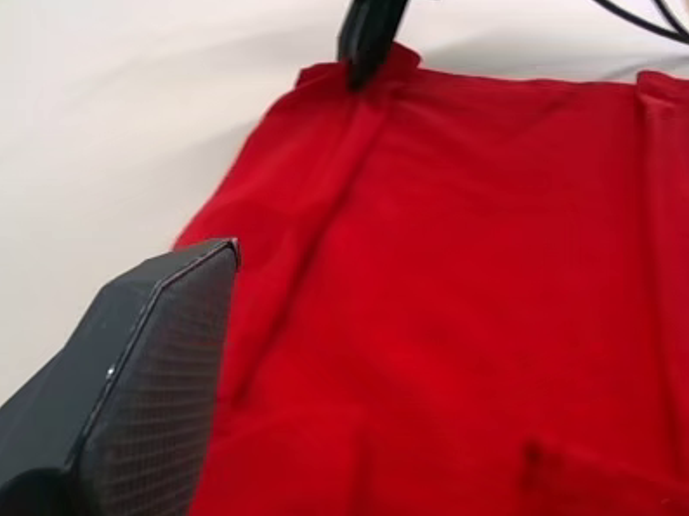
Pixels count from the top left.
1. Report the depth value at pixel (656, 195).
30.9 cm
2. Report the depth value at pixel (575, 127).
37.0 cm
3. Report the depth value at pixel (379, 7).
39.6 cm
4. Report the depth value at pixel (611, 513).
18.4 cm
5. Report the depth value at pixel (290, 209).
31.9 cm
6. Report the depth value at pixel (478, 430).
21.2 cm
